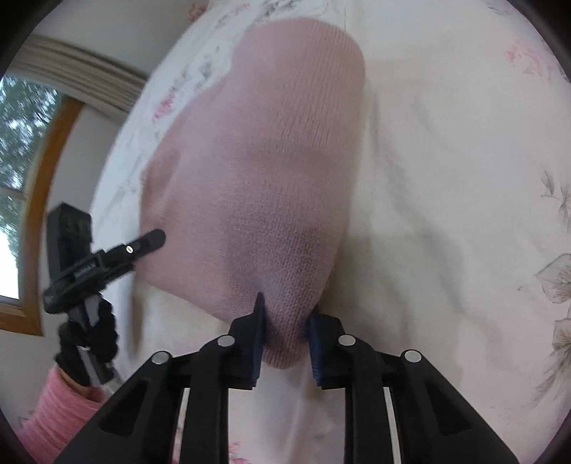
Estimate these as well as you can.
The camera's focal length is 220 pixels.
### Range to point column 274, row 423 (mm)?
143

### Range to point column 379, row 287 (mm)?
133

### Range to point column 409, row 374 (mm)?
52

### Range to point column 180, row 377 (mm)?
59

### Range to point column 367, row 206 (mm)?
149

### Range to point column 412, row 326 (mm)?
115

